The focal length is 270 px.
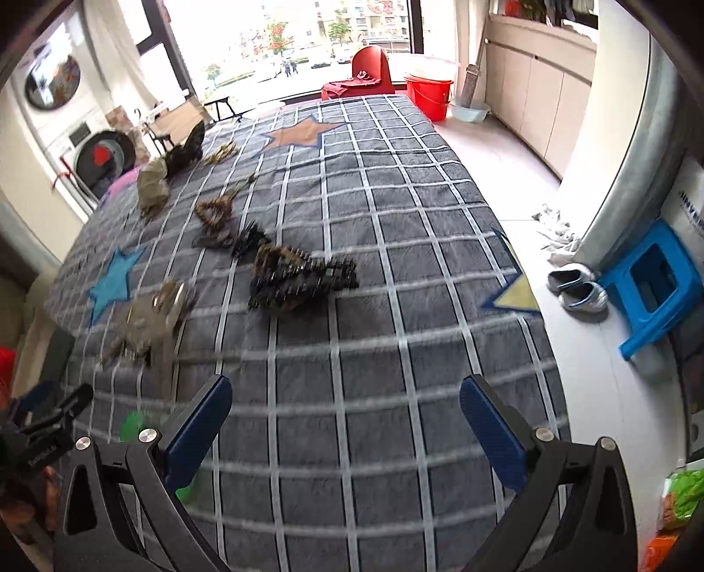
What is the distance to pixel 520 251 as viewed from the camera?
86.0 cm

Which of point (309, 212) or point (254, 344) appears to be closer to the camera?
point (254, 344)

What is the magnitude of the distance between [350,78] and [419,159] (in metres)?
1.67

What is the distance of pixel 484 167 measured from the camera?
3.741ft

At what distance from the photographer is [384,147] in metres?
0.30

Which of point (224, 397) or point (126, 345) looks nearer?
point (224, 397)

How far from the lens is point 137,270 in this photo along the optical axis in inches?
9.90

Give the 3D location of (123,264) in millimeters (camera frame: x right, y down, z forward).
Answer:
(-291, -48, 266)

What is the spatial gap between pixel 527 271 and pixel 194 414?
1029 mm

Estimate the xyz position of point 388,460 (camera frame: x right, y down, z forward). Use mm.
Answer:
(25, 90, 132)

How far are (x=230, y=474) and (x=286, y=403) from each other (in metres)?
0.06

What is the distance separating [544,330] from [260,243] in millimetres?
234

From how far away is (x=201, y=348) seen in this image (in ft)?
0.61

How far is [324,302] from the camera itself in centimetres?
19.1

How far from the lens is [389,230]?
0.22 meters

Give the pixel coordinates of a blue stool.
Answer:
(655, 286)

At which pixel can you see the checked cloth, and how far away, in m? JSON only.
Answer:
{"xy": [396, 246], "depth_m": 0.209}

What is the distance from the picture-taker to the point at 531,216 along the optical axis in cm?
93.2

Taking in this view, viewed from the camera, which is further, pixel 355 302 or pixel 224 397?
pixel 355 302
